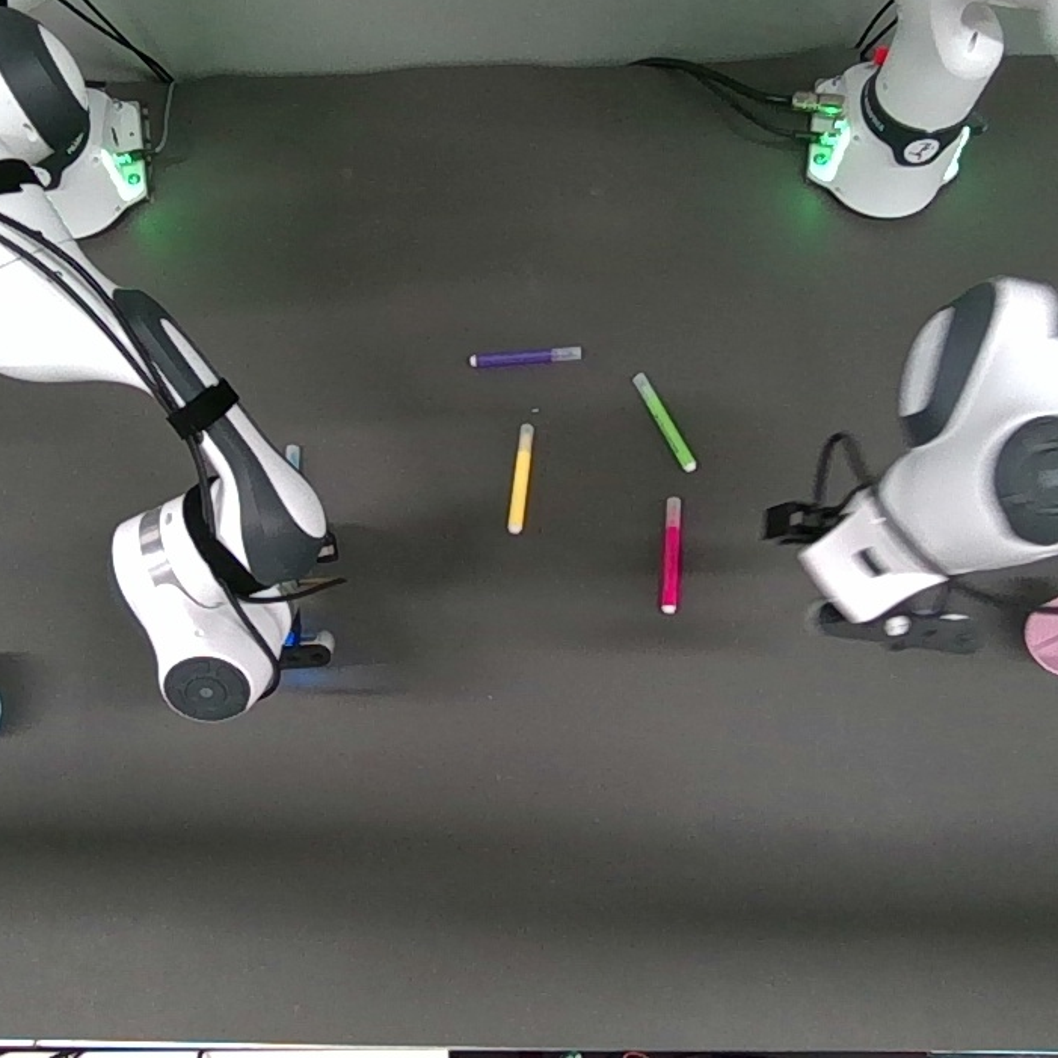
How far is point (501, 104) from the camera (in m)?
1.307
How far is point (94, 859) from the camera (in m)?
1.000
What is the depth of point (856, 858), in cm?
97.0
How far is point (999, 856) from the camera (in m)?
0.965
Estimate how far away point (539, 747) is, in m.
1.020
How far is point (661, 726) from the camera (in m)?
1.023
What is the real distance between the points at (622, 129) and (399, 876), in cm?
95.4
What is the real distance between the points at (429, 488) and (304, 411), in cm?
18.1
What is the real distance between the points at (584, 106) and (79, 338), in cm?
84.7
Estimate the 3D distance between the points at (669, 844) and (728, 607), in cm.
25.7
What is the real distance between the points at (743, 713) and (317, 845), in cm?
45.8
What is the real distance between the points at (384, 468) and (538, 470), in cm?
17.8
